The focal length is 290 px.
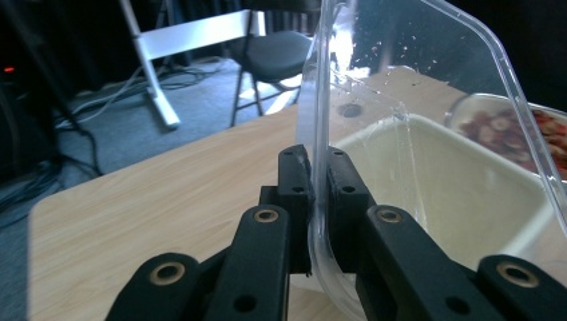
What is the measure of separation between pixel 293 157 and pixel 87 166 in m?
1.599

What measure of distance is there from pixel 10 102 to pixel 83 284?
3.888 feet

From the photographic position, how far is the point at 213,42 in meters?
1.823

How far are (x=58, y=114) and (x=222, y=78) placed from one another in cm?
98.7

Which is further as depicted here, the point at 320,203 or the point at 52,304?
the point at 52,304

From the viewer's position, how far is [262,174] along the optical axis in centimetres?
45.7

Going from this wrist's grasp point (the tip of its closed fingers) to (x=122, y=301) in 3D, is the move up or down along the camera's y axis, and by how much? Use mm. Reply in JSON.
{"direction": "down", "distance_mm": 17}

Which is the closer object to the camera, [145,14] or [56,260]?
[56,260]

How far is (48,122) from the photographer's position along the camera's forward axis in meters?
1.440

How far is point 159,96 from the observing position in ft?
5.793

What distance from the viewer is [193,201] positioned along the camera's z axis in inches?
16.58

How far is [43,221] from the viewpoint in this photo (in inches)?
15.84

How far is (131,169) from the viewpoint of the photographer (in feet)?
1.557

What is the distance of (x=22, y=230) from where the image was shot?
1.116m

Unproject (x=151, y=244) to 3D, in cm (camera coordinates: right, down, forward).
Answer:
(-16.9, 10.7, 37.0)

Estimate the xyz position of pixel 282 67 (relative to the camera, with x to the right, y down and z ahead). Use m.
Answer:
(-0.003, -0.361, 1.123)

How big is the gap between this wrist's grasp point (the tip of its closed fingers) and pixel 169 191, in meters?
0.372

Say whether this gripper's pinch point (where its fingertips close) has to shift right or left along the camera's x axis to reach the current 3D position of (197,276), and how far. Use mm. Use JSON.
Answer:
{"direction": "left", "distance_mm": 27}

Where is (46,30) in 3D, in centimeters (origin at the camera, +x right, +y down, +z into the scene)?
(-129.4, -71.3, 157.1)

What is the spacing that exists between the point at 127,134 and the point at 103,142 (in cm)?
12.4

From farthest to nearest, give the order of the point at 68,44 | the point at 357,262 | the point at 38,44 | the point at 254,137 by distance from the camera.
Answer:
1. the point at 68,44
2. the point at 38,44
3. the point at 254,137
4. the point at 357,262

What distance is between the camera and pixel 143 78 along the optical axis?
6.294ft

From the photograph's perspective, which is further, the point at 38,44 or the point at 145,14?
the point at 145,14

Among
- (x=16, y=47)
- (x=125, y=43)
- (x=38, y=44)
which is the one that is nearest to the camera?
(x=38, y=44)

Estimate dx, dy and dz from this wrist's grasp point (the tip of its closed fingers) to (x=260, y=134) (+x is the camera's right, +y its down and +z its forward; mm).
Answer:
(-53, -56, 420)

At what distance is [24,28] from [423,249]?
1.488 metres

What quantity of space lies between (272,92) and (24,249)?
4.452ft
